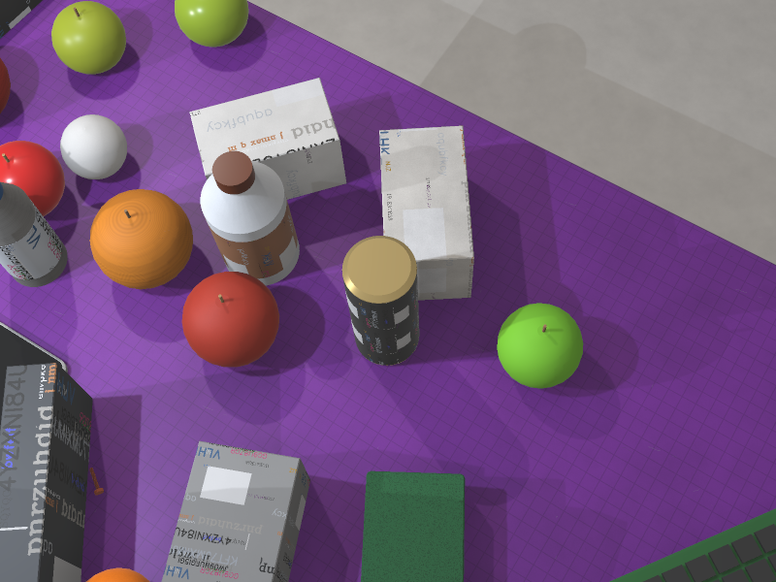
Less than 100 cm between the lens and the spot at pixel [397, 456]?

Yes

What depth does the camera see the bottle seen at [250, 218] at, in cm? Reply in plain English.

Looking through the camera, the bottle seen at [250, 218] is about 75.3 cm away.

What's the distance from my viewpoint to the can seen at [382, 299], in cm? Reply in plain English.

From the lens, the can seen at [382, 299] is about 69.1 cm away.

